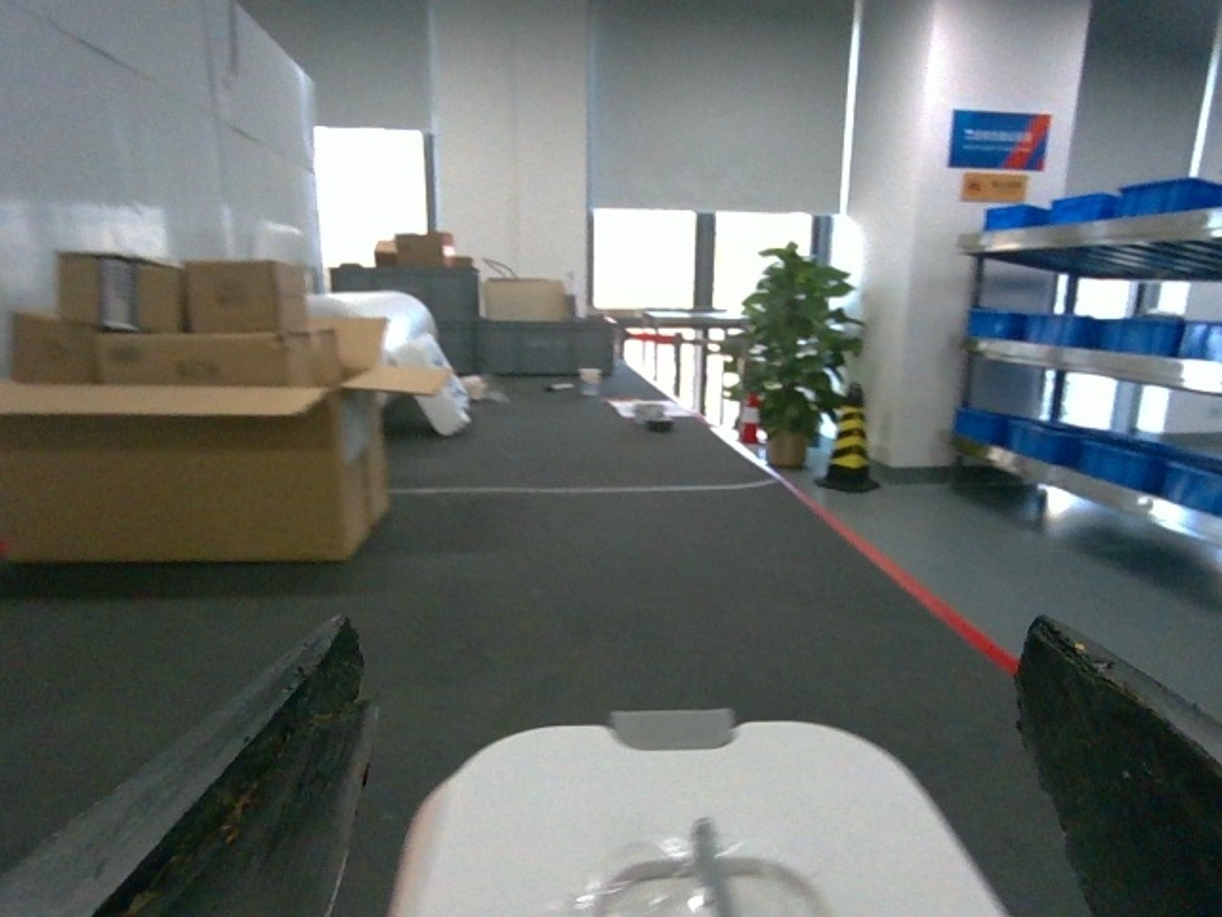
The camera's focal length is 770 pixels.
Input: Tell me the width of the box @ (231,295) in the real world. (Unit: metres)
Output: 0.094 m
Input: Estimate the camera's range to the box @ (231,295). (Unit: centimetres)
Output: 105.4 cm
